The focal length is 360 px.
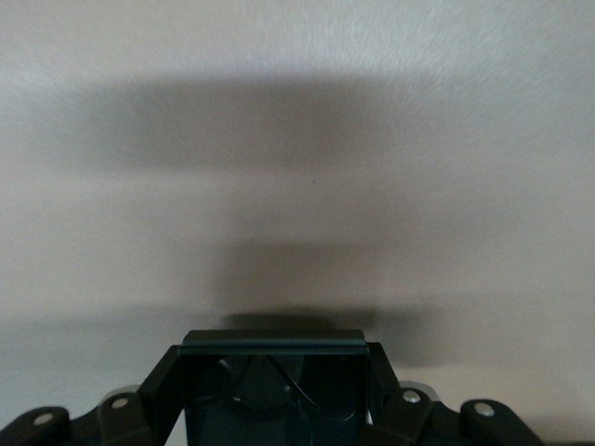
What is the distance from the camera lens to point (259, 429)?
144 millimetres

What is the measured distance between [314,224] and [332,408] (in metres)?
0.073

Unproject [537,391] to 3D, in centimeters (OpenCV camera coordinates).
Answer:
(10.7, 7.5, 16.1)

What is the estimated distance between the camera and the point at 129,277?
154 millimetres

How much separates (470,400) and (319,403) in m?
0.059

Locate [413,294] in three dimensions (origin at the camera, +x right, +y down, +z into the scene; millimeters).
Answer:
(47, 29, 148)

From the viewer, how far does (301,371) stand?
140 millimetres

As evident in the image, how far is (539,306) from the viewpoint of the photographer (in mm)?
146

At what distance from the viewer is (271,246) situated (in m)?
0.146

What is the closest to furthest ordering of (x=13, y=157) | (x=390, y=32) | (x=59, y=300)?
1. (x=390, y=32)
2. (x=13, y=157)
3. (x=59, y=300)

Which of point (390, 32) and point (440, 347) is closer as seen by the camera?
point (390, 32)

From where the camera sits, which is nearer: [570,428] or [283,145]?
[283,145]

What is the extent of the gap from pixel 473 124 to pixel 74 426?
0.159 m

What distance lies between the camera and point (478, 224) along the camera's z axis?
0.446 ft

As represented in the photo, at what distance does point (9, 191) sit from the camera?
0.144m

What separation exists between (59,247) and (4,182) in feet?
0.106

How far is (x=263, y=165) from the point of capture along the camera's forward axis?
0.134m

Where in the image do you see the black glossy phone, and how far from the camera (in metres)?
[274,381], 0.141 metres
